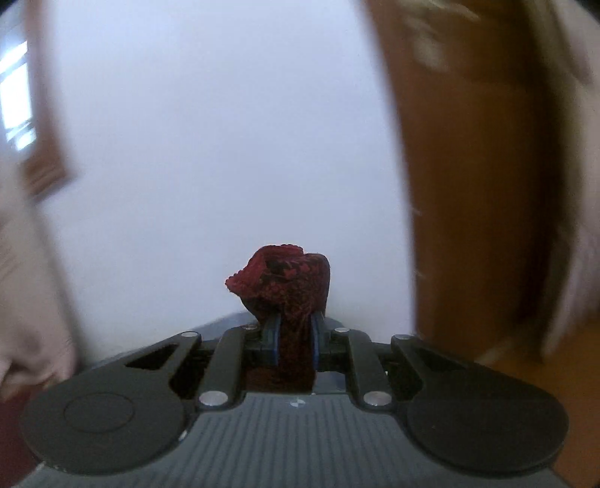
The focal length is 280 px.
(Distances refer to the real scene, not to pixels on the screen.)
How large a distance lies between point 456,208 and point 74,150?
65.6cm

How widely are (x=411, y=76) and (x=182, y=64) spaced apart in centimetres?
34.2

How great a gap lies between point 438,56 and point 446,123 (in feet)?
0.404

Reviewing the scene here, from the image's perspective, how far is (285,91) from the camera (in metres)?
0.347

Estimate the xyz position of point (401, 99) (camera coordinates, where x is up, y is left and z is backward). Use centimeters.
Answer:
(23.3, -16.5, -36.7)

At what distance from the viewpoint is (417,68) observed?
0.349 metres

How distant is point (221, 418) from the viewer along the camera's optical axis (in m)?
0.051

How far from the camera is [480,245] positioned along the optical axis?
51.5 centimetres

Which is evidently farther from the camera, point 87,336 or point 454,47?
point 87,336

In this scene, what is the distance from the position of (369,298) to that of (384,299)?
3.7 centimetres

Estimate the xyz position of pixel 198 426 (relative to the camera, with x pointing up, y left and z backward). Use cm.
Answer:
(-3.7, 2.0, -4.7)

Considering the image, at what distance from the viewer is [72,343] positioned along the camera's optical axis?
378 mm

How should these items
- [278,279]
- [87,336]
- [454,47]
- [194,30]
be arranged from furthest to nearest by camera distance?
[87,336] > [454,47] > [194,30] > [278,279]

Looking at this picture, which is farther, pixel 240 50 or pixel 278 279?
pixel 240 50

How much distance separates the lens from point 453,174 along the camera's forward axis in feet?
1.425

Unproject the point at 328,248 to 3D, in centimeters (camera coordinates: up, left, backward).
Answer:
(0.2, -5.4, -45.2)

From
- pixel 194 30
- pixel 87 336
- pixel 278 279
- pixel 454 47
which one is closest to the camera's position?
pixel 278 279

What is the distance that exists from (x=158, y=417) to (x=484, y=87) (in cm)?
61.7

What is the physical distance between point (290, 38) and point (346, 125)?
15.7 centimetres

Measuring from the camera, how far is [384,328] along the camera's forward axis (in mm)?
549

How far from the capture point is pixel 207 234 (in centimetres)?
40.1

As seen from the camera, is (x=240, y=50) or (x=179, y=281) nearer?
(x=240, y=50)

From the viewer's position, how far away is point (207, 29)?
0.285 metres
